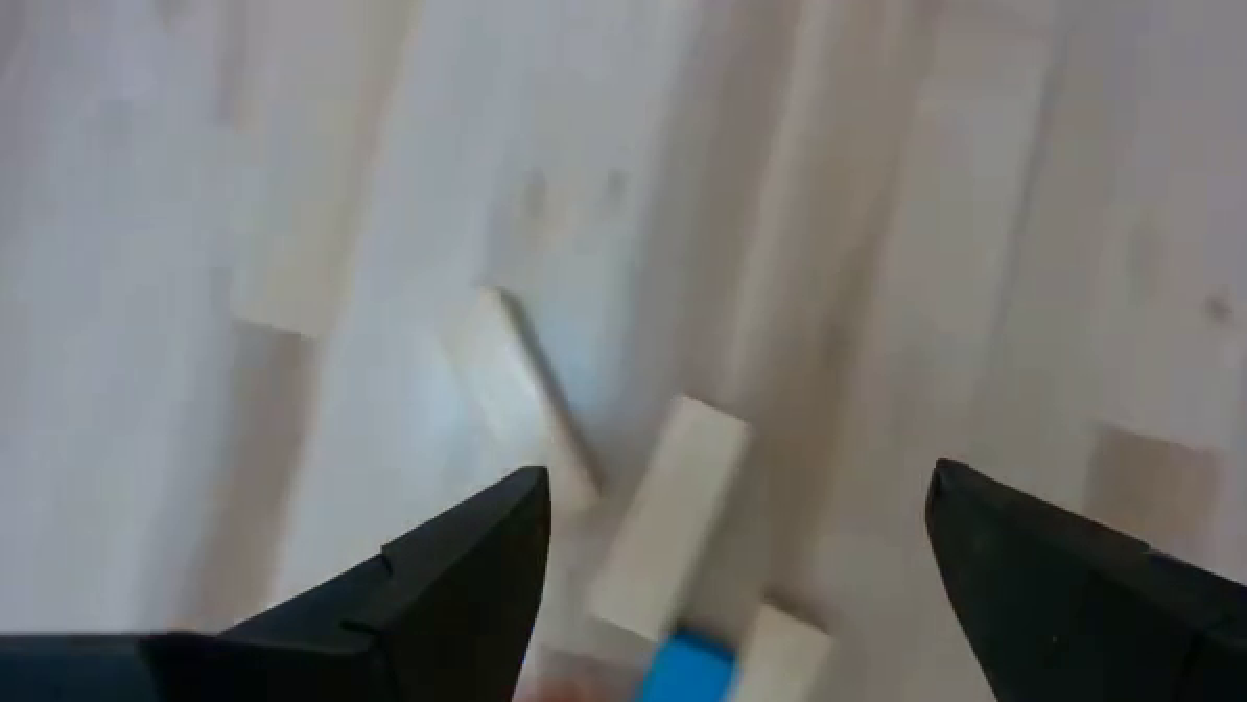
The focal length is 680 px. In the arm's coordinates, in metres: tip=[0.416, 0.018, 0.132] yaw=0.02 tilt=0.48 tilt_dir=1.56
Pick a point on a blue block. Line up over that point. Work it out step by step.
Blue block: pixel (673, 696)
Spot straight below the gripper: (701, 486)
Gap right in the picture: about -0.009 m
Gap up in the picture: about -0.066 m
Picture right, in the arm's axes = (cos(yaw), sin(yaw)) = (cos(0.02), sin(0.02)) = (1.000, 0.020)
Picture up, in the arm's axes = (-sin(yaw), cos(yaw)) = (-0.020, 1.000)
Move = gap right * picture right + gap up * picture up = -0.009 * (1.000, 0.020) + (-0.066) * (-0.020, 1.000) = (-0.008, -0.066) m
New position = tip + move = (0.416, 0.018) + (-0.008, -0.066) = (0.408, -0.048) m
Distance to move = sqrt((-0.008)^2 + (-0.066)^2) = 0.066 m
Lined up before the move (within 0.02 m)? 0.066 >= 0.02, so no
